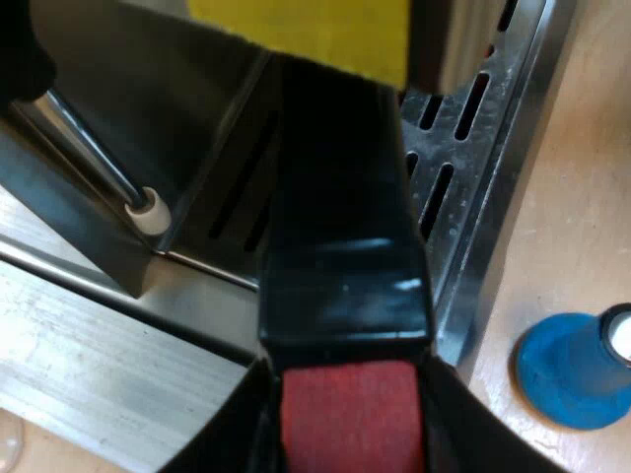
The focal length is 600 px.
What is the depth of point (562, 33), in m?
0.285
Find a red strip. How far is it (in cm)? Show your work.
Pixel: (351, 418)
Edge pixels: (281, 417), (421, 417)
Size in pixels = 421 - 281 = 140 px
Actual size: about 2.0 cm
Distance = focal length * actual size / size in pixels = 600 * 2.0 / 140 = 8.6 cm
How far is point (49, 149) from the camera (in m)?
0.168
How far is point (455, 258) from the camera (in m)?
0.239
